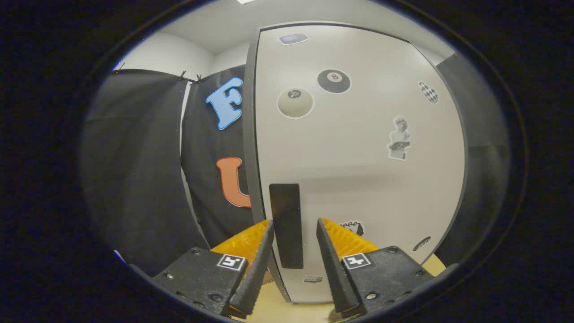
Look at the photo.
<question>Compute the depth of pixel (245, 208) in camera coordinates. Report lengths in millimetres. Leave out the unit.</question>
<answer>707</answer>
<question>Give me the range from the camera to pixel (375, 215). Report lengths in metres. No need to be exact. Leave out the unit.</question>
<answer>0.16</answer>
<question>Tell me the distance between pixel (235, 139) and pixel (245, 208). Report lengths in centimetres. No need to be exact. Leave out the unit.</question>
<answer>42</answer>
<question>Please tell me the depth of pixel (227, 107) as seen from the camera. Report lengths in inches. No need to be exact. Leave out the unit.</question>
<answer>29</answer>
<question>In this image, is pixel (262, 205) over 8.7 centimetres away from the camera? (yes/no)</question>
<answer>Yes.</answer>
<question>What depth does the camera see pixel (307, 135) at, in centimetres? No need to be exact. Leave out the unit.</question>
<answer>18</answer>
